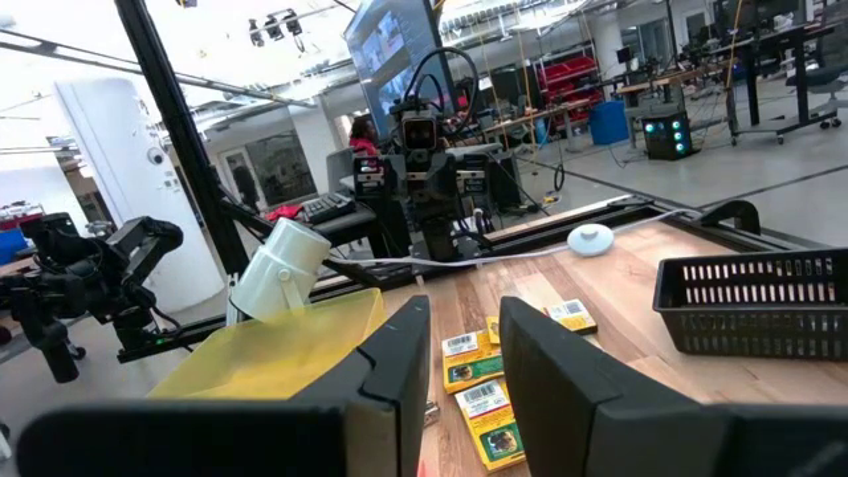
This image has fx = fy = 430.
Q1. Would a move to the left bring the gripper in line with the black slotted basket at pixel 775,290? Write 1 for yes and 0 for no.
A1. 0

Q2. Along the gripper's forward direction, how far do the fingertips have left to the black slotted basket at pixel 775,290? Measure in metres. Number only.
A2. 0.271

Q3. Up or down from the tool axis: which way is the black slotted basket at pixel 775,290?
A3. down

